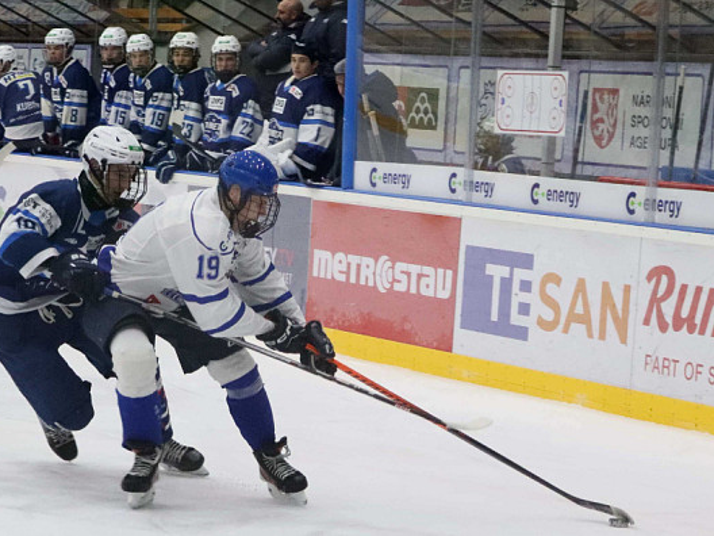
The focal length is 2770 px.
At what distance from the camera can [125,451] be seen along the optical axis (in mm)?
9281

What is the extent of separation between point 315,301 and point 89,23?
17.6 ft

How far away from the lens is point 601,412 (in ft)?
36.5

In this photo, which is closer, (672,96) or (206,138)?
(672,96)

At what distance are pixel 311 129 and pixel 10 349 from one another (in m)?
5.79

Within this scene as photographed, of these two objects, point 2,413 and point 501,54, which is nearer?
point 2,413

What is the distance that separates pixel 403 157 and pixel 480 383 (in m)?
1.66

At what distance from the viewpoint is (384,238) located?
13.1 metres

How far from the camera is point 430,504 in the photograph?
322 inches

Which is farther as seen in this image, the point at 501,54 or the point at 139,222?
the point at 501,54

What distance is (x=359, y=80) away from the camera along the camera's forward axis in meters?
13.7

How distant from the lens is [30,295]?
8.48 meters

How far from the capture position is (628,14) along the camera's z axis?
11270mm

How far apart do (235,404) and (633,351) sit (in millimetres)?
3223

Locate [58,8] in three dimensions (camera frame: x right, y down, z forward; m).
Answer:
(-2.07, -1.79, 19.18)

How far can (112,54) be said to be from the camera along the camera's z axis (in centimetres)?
1713

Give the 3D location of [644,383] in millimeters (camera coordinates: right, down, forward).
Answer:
(1123, 452, 10848)

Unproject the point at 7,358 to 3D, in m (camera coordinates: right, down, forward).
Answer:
(-1.09, 0.28, 8.65)

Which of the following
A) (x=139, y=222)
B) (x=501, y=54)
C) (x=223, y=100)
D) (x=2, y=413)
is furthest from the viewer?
(x=223, y=100)

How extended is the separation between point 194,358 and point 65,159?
9193 mm

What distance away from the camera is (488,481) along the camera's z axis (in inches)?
348

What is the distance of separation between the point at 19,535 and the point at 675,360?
418cm

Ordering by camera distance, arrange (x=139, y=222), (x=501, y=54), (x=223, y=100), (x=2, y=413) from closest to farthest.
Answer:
(x=139, y=222) < (x=2, y=413) < (x=501, y=54) < (x=223, y=100)
